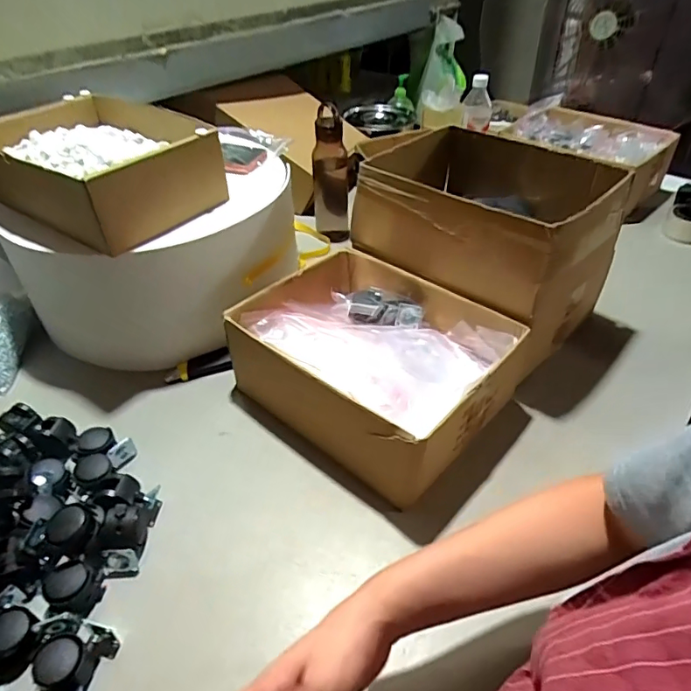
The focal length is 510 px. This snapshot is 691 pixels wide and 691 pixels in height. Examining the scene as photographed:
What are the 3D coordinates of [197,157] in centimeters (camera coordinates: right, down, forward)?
(-19.8, -25.2, 68.8)

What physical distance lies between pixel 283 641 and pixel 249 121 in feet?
3.402

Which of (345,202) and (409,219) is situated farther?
(345,202)

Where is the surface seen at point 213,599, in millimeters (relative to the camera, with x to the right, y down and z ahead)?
(-134, 259, 525)

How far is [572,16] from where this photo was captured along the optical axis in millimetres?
1716

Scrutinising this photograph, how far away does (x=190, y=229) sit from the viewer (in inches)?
28.12

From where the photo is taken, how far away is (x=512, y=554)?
399mm

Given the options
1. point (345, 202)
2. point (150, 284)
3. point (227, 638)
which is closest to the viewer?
point (227, 638)

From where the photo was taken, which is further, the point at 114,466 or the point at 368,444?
the point at 114,466

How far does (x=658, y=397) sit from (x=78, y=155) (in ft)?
2.844

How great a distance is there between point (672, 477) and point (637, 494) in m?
0.038

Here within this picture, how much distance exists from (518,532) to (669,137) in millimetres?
1091

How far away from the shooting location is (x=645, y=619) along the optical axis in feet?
0.704

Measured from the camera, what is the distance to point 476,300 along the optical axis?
0.677 metres

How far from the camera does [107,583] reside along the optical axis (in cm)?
53.1

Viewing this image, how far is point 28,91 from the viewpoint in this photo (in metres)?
0.869

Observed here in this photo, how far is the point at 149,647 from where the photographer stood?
489 mm

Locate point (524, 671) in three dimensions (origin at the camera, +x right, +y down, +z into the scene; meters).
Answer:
(0.129, 0.234, 0.370)

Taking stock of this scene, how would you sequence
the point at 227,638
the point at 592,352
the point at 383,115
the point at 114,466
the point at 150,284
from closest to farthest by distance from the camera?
the point at 227,638
the point at 114,466
the point at 150,284
the point at 592,352
the point at 383,115

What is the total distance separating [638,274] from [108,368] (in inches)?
38.46

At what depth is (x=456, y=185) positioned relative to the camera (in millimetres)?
827

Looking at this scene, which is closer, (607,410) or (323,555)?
(323,555)

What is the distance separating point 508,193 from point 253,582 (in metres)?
0.672
